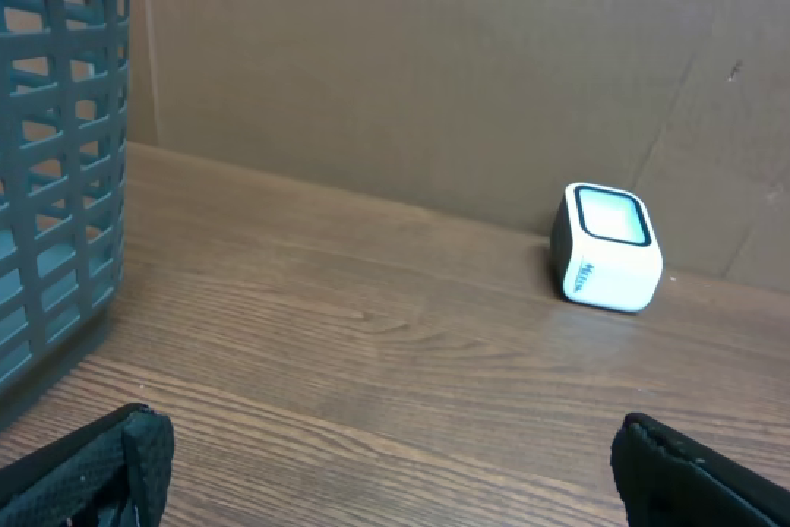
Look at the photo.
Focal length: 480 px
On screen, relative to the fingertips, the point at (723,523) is lower.
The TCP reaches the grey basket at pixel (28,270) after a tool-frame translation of 6.8in left, 1.2in down and 5.2in forward.
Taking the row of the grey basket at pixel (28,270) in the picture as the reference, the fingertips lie below it.
